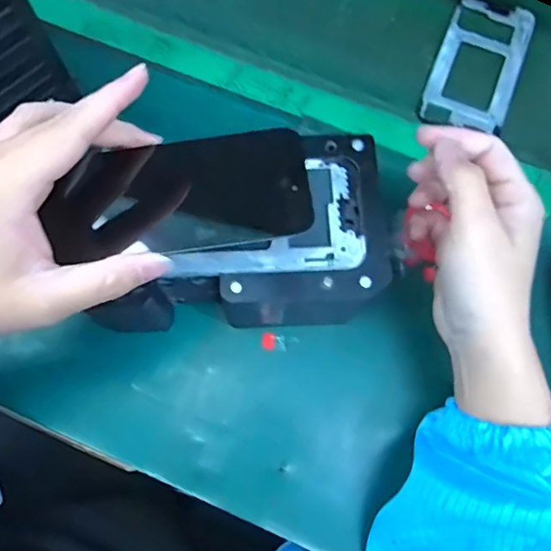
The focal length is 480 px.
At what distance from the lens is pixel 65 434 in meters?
0.341

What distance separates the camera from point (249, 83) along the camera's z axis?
0.433 m

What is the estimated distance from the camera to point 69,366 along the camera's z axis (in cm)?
35.7

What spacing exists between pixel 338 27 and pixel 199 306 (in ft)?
1.024

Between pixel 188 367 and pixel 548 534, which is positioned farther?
pixel 188 367

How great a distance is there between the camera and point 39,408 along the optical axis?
0.345 m

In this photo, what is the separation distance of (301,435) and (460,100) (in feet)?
1.084

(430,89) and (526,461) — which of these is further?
(430,89)

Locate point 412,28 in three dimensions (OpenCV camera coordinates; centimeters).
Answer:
(13.4, -24.1, 46.8)

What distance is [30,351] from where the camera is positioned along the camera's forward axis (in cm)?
35.5

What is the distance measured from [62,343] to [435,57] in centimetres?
41.5

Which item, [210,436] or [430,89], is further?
[430,89]

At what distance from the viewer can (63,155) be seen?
22.8 centimetres

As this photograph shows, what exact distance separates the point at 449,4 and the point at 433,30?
3.4 cm

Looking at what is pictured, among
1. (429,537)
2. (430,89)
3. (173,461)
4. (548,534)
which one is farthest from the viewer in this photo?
(430,89)

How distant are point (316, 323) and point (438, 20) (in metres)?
0.327

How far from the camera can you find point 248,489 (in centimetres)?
33.5

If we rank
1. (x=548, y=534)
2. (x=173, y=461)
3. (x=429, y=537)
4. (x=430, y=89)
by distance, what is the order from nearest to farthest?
(x=548, y=534), (x=429, y=537), (x=173, y=461), (x=430, y=89)

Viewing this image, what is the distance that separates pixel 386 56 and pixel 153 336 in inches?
13.42

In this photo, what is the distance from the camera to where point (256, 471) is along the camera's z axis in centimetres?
34.0

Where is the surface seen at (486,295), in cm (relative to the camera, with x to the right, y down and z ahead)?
(11.7, 1.1, 26.8)

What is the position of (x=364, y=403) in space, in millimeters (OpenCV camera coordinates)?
(67, 96, 362)

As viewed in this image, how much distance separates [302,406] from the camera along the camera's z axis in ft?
1.176
